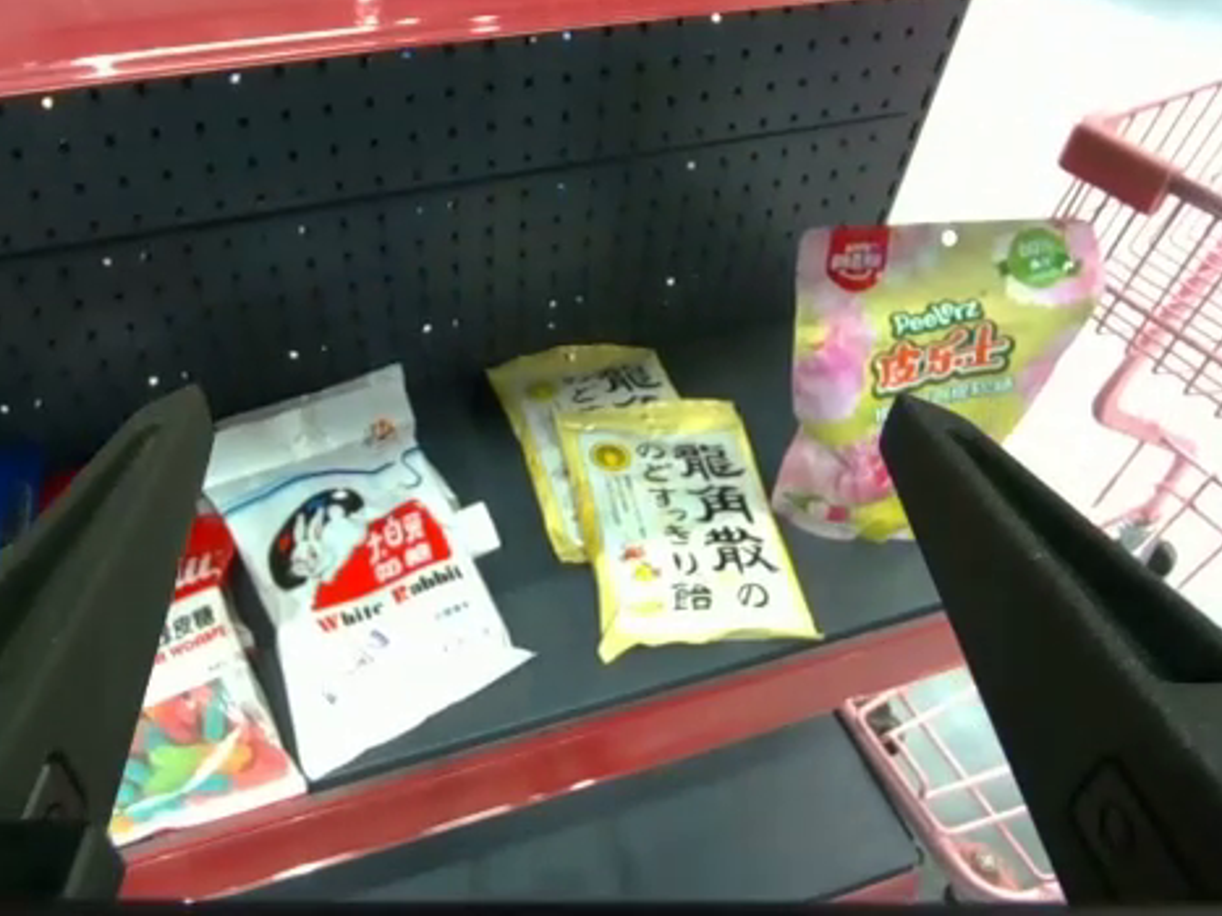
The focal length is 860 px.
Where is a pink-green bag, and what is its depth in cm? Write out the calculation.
Location: (938, 367)
Edges: (790, 362), (1042, 387)
Size in the image = sqrt((1042 - 790)^2 + (387 - 362)^2) = 253 px
True size ≈ 15.5 cm
Distance from the camera = focal length * true size / size in the image = 860 * 15.5 / 253 = 52.7 cm
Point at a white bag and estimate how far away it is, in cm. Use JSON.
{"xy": [372, 603], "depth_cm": 48.4}
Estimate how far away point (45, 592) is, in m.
0.090
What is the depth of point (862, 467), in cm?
51.8
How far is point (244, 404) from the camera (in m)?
0.612
